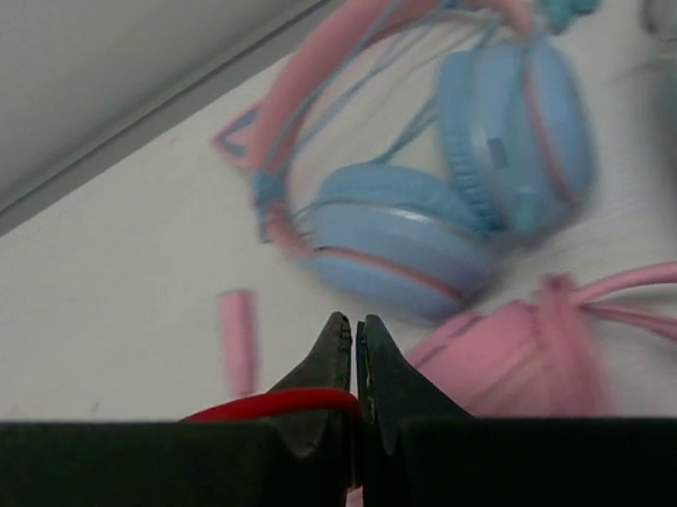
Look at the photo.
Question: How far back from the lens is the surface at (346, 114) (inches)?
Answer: 13.4 in.

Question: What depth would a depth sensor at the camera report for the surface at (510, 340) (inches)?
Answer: 6.9 in.

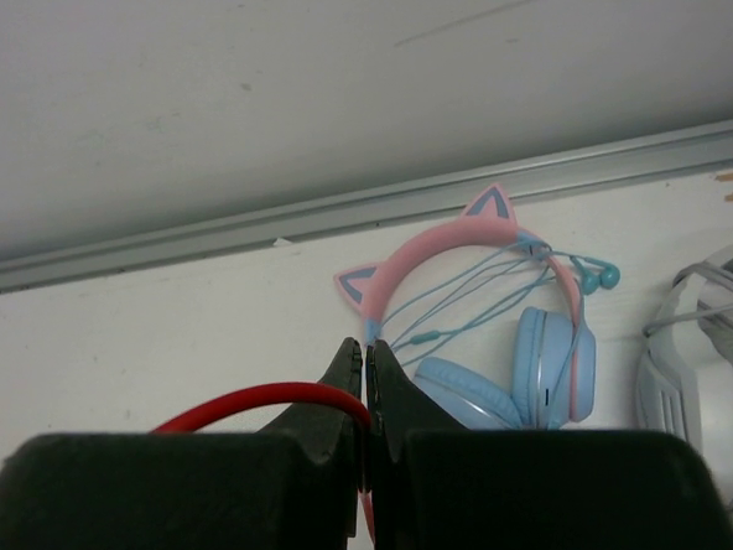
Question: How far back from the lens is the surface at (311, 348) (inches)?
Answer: 18.0 in.

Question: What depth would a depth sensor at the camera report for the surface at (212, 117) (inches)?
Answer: 17.5 in.

